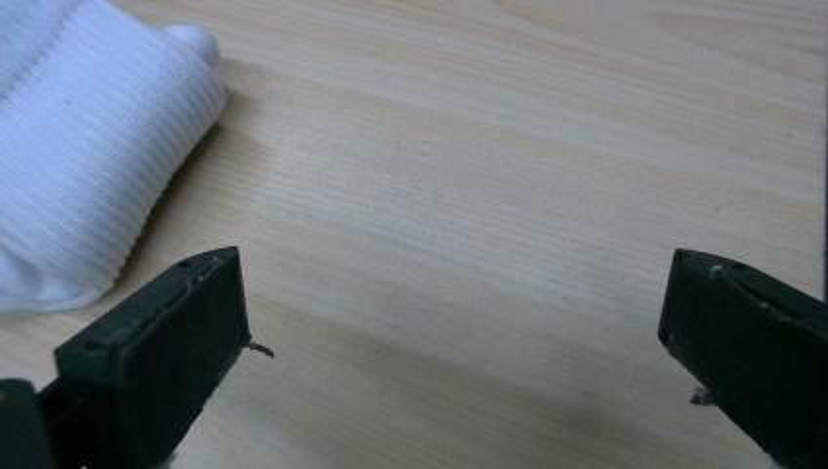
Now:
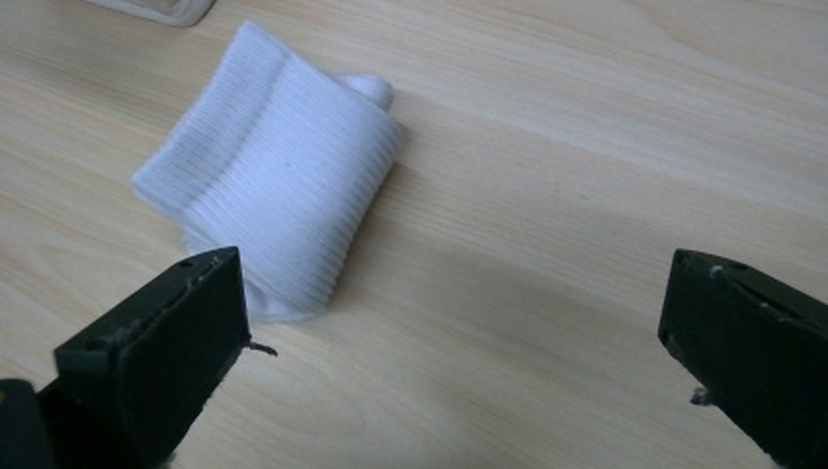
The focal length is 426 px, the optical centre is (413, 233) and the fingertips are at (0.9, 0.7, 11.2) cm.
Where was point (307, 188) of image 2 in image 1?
[96, 132]
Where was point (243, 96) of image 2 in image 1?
[22, 29]
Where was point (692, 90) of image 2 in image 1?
[528, 54]
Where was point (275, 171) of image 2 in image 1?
[56, 113]
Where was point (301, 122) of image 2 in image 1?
[94, 60]
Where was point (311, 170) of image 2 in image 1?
[102, 112]
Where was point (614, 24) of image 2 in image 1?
[454, 1]
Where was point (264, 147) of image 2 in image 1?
[45, 87]
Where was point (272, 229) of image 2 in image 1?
[44, 181]
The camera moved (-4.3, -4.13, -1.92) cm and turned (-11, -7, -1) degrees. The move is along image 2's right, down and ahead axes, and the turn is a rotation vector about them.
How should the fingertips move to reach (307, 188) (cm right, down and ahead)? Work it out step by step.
Match in image 1: (96, 132)
Lens distortion: small
Corrected for the turn = (96, 132) rotated by (11, 7, 1) degrees = (156, 47)
Disparity in x = 156 - 307 = -151 px
Pixels from centre = 156 - 413 = -257 px
Depth = (focal length · move right - pixels from centre · move ahead) / disparity = (426 · (-4.3) - (-257) · (-1.92)) / (-151) = (-1831.8 - 493.44) / (-151) = -2325.24 / (-151) = 15.4 cm
Right of the camera = (x - centre x) · depth / focal length = (307 - 413) · 15.4 / 426 = -3.8 cm
Down from the camera = (y - centre y) · depth / focal length = (188 - 233) · 15.4 / 426 = -1.6 cm
From the fingertips = (right, down, depth) - fingertips = (-3.8, -1.6, 15.4) - (0.9, 0.7, 11.2) = (-4.7, -2.3, 4.2) cm
Between the fingers? no
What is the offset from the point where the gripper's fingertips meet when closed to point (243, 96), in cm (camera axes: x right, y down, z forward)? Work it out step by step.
Match in image 1: (22, 29)
Lens distortion: small
Corrected for the turn = (22, 29) rotated by (11, 7, 1) degrees = (76, -61)
Disparity in x = 76 - 243 = -167 px
Pixels from centre = 76 - 413 = -337 px
Depth = (focal length · move right - pixels from centre · move ahead) / disparity = (426 · (-4.3) - (-337) · (-1.92)) / (-167) = (-1831.8 - 647.04) / (-167) = -2478.84 / (-167) = 14.8 cm
Right of the camera = (x - centre x) · depth / focal length = (243 - 413) · 14.8 / 426 = -5.9 cm
Down from the camera = (y - centre y) · depth / focal length = (96 - 233) · 14.8 / 426 = -4.8 cm
From the fingertips = (right, down, depth) - fingertips = (-5.9, -4.8, 14.8) - (0.9, 0.7, 11.2) = (-6.8, -5.5, 3.6) cm
Between the fingers? no
